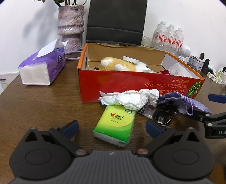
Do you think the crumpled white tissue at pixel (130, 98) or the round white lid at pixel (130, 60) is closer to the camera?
Of the round white lid at pixel (130, 60) and the crumpled white tissue at pixel (130, 98), the one nearer the lens is the crumpled white tissue.
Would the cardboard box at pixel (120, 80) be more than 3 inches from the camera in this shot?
Yes
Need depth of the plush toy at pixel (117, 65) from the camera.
The depth of the plush toy at pixel (117, 65) is 8.6 inches.
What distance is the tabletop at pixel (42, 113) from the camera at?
From where the picture was taken, the tabletop at pixel (42, 113) is about 6.5 inches away.
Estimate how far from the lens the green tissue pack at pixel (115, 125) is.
In camera coordinates, the green tissue pack at pixel (115, 125) has a depth of 5.6 inches.
